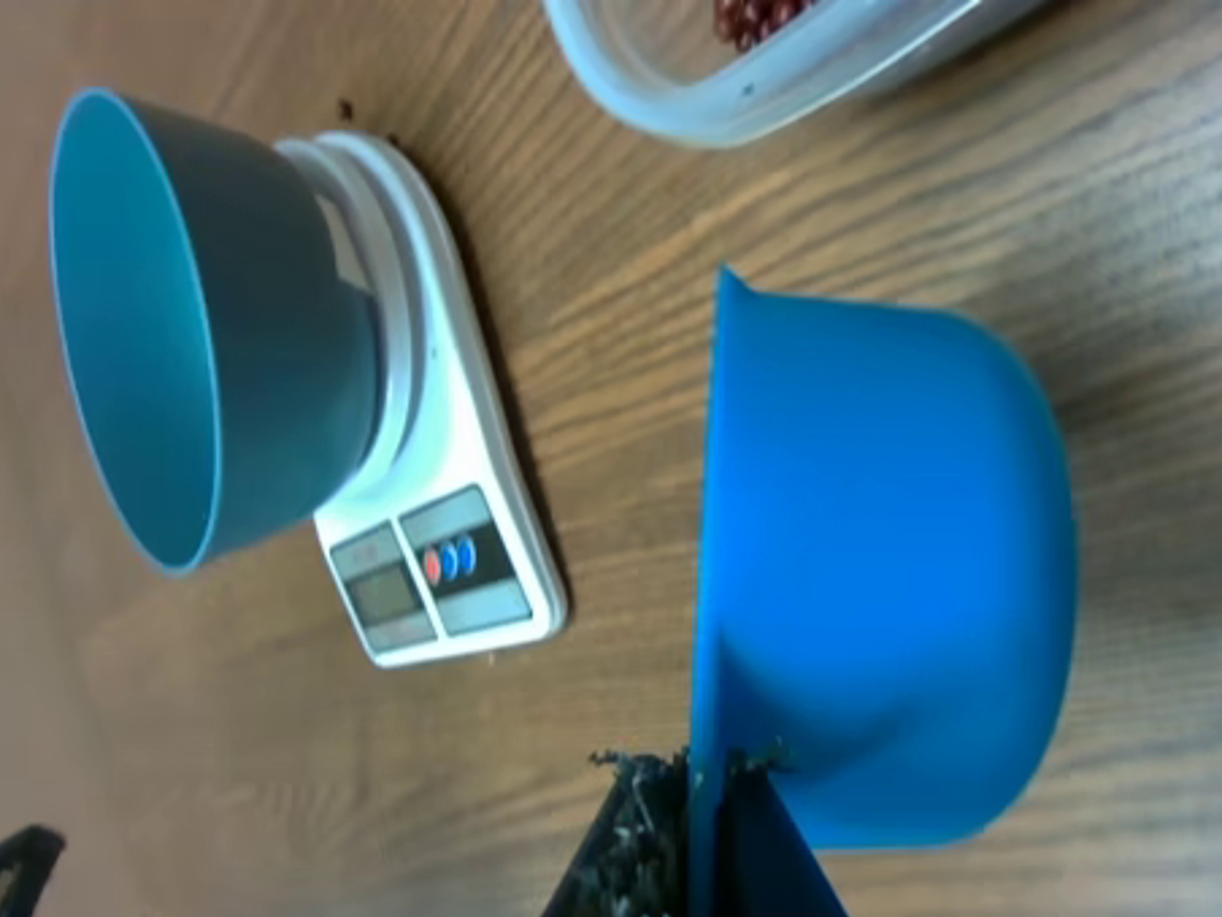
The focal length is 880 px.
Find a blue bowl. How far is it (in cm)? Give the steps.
Pixel: (217, 325)
Edge pixels: (147, 106), (275, 528)
Span in the image = sqrt((275 - 147)**2 + (528 - 106)**2) = 441 px
Physical span ~ 13.7 cm
Depth = focal length * physical span / span in the image = 880 * 13.7 / 441 = 27.3 cm
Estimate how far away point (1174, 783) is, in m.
0.196
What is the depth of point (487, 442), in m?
0.317
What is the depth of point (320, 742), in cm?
51.3
